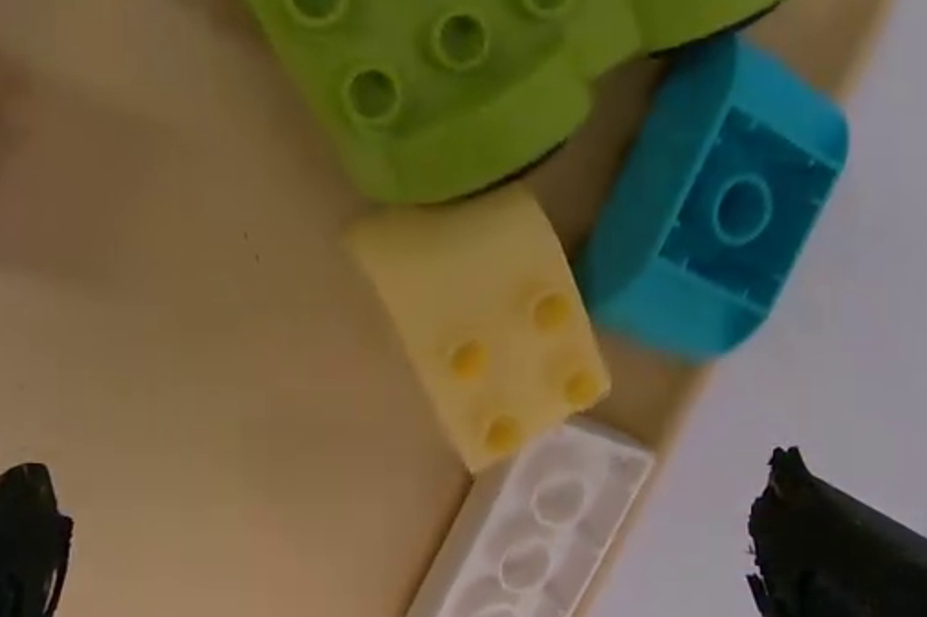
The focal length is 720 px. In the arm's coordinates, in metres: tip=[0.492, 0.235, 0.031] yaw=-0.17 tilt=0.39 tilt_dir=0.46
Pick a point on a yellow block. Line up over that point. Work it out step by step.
Yellow block: pixel (480, 315)
Where the gripper would land: (327, 376)
Gap right in the picture ≈ 0.023 m
Gap up in the picture ≈ 0.016 m
Picture right, in the arm's axes = (cos(yaw), sin(yaw)) = (cos(-0.17), sin(-0.17)) = (0.986, -0.169)
Picture up, in the arm's axes = (-sin(yaw), cos(yaw)) = (0.169, 0.986)
Move = gap right × picture right + gap up × picture up = 0.023 × (0.986, -0.169) + 0.016 × (0.169, 0.986) = (0.025, 0.012) m
Target = tip + move = (0.492, 0.235) + (0.025, 0.012) = (0.517, 0.247) m
Distance to move = √(0.025² + 0.012²) = 0.028 m
Lined up to begin with (within 0.02 m)? 0.028 ≥ 0.02, so no
